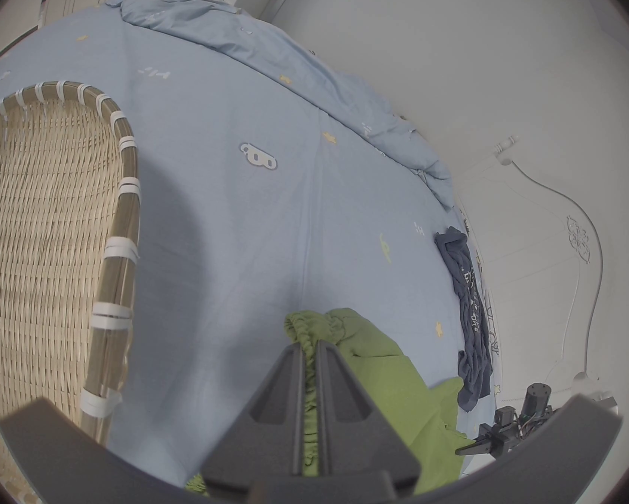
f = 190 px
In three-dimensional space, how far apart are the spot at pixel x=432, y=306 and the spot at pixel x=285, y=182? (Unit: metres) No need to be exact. 0.37 metres
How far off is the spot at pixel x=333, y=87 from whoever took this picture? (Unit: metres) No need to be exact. 0.39 metres
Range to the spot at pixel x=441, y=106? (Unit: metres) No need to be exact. 1.08 metres
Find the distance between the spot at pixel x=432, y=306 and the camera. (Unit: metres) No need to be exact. 0.36 metres
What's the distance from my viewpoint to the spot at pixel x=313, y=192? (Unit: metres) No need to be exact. 0.26 metres
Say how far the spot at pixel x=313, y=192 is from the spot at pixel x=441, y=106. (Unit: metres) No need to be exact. 1.62 metres
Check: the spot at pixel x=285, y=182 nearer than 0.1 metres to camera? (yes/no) no
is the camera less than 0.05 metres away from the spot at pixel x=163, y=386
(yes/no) no
